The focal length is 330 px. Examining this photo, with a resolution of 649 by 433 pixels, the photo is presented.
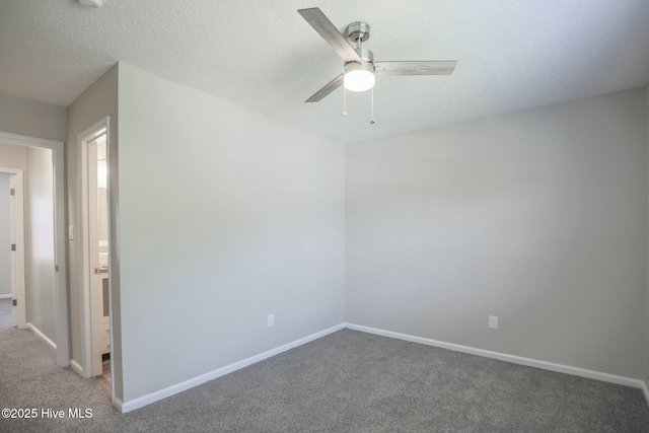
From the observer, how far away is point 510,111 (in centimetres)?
307

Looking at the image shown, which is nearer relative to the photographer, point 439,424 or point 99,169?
point 439,424

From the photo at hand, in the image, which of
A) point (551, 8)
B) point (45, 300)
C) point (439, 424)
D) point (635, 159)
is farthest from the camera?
point (45, 300)

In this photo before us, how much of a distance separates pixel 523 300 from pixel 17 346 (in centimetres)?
507

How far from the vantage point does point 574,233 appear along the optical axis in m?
2.80

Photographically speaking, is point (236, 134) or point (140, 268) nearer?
point (140, 268)

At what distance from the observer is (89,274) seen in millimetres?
2715

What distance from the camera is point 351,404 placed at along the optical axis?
2.34 meters

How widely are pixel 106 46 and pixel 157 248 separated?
132 centimetres

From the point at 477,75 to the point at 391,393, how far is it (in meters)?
2.40

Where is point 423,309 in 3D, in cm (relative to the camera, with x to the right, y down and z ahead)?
(107, 101, 358)

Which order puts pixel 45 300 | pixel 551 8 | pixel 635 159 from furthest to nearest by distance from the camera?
pixel 45 300 → pixel 635 159 → pixel 551 8

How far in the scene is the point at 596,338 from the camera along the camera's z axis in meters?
2.70

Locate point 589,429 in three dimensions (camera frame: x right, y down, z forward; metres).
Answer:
(1.62, 1.30, 2.03)

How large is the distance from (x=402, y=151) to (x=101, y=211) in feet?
11.7

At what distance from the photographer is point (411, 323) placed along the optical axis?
3658 mm

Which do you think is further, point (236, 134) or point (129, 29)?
point (236, 134)

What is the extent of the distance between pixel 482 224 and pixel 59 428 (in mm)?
3603

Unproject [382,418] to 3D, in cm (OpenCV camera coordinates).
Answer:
(38, 132, 217)

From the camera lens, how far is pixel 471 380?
268 centimetres

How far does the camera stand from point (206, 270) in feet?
8.85

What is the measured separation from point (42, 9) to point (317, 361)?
3.08m

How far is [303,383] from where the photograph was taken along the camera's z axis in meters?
2.64
